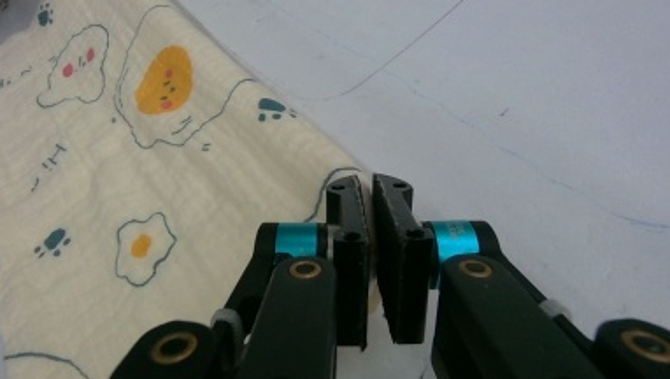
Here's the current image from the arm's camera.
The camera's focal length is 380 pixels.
Compare the depth of the spot at [607, 276] and the cloth near [111, 160]; which is closer to the camera? Answer in a sentence.
=> The spot at [607, 276] is closest.
Compare the depth of the spot at [551, 267] and the spot at [151, 71]; which is closer to the camera? Answer in a sentence.
=> The spot at [551, 267] is closest.
Compare the depth of the spot at [95, 214] and the spot at [641, 153]; which is closer to the camera? Answer in a sentence.
=> The spot at [641, 153] is closest.
What distance is the spot at [451, 197] from the camera at? Tell me briefly.
=> Depth: 0.134m.
How far off is the spot at [134, 248] from whoever took this picture? Answer in a sentence.
=> I'd estimate 0.153m.
